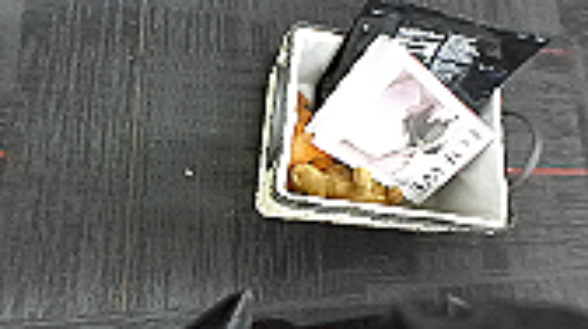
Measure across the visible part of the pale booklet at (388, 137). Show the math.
True size ≈ 16.6 cm
Endpoints: (360, 167), (440, 84)
Size in the image = √((440 - 360)² + (167 - 84)²) = 115 px
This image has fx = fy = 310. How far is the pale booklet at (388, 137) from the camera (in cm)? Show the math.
Depth = focal length × true size / size in the image = 310 × 16.6 / 115 = 44.7 cm
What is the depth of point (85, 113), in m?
0.53
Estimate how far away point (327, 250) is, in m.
0.60
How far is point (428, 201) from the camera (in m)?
0.62
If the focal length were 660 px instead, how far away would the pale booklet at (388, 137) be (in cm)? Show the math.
Depth = focal length × true size / size in the image = 660 × 16.6 / 115 = 95.3 cm
